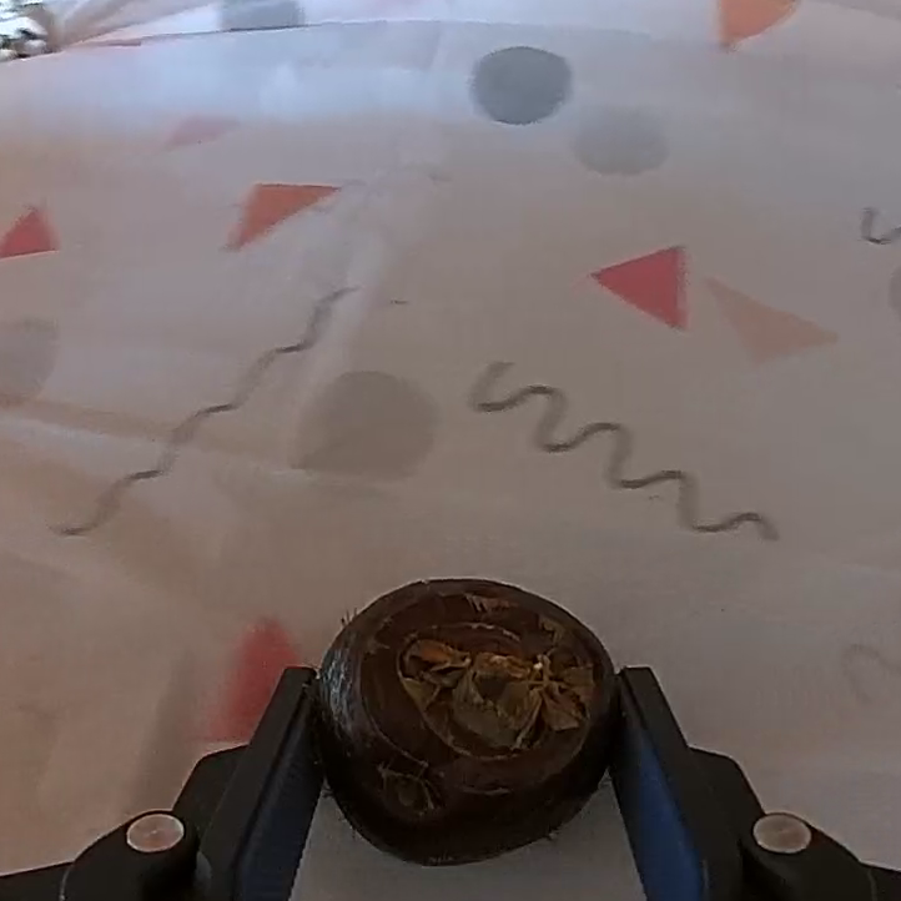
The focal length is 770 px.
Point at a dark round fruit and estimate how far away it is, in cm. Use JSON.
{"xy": [464, 700], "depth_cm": 10.1}
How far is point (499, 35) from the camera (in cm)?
21.6
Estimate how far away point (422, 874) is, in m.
0.115
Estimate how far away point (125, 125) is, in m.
0.228
